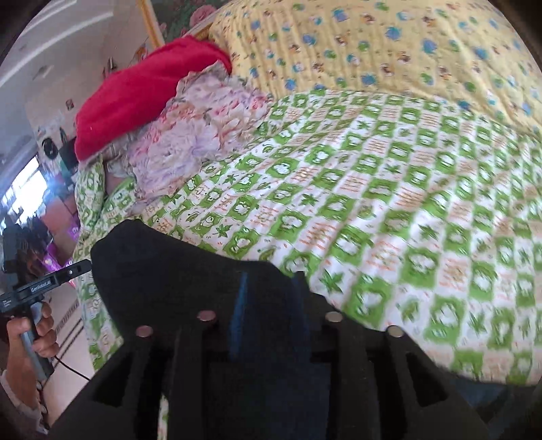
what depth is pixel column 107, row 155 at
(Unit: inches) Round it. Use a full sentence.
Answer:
The camera depth at pixel column 107, row 155 is 16 inches.
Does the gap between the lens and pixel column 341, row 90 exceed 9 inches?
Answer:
yes
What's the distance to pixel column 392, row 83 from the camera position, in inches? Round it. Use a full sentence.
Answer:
Relative to the camera, pixel column 392, row 83 sits at a depth of 12 inches.
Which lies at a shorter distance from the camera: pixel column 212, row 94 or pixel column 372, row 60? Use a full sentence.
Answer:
Comparing how far pixel column 212, row 94 and pixel column 372, row 60 are from the camera, the nearer is pixel column 372, row 60.
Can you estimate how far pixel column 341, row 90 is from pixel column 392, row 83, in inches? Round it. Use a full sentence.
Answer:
In the real scene, pixel column 392, row 83 and pixel column 341, row 90 are separated by 5 inches, point to point.
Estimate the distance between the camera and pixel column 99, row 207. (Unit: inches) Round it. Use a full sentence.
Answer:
The distance between the lens and pixel column 99, row 207 is 16 inches.
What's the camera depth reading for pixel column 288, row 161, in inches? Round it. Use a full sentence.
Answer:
The distance from the camera to pixel column 288, row 161 is 13 inches.
